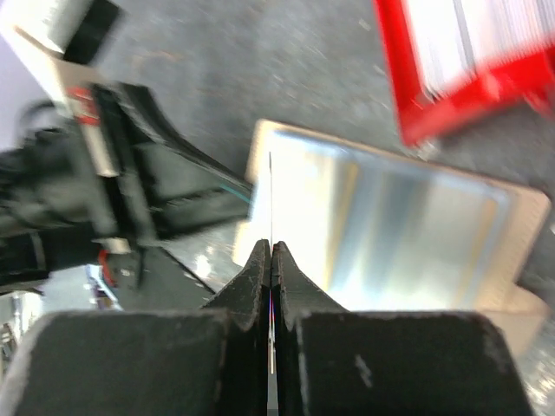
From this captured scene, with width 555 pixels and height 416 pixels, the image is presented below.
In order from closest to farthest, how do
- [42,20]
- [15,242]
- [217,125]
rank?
[42,20]
[217,125]
[15,242]

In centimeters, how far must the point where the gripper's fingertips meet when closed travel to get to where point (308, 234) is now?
6.5

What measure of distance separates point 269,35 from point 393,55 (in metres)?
0.111

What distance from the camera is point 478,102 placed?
8.8 cm

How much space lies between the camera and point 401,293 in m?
0.184

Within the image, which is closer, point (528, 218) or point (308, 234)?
point (528, 218)

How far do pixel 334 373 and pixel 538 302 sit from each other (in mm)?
160

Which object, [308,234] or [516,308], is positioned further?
[308,234]

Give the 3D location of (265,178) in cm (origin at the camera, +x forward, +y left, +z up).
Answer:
(22.0, 0.7, 2.0)

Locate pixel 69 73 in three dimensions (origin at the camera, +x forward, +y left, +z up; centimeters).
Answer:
(18.7, 11.5, 7.6)

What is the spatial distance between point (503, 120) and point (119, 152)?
0.197m

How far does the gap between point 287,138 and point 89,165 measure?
115 millimetres

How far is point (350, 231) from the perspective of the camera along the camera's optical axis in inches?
7.79

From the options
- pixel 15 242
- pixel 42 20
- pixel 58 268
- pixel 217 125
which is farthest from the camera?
pixel 58 268

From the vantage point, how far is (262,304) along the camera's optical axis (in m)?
0.082

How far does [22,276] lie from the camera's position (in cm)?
33.3

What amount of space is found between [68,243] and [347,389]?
0.417 meters

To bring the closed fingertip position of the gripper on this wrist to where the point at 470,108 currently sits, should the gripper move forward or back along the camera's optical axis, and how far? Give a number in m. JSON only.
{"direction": "back", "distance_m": 0.057}

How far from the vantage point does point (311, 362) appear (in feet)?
0.107

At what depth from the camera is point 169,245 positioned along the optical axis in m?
0.337

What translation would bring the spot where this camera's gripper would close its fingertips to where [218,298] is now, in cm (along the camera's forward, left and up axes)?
(-6.3, 1.2, -0.5)

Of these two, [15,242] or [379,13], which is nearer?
[379,13]

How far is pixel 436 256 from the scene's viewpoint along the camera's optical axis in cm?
17.1

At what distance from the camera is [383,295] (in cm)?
19.1

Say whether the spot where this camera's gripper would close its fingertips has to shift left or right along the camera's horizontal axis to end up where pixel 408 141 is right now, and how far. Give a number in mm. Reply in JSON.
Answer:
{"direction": "right", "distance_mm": 57}

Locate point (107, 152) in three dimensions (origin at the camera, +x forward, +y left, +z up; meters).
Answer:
(0.190, 0.094, 0.032)

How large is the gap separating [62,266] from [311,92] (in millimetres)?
338
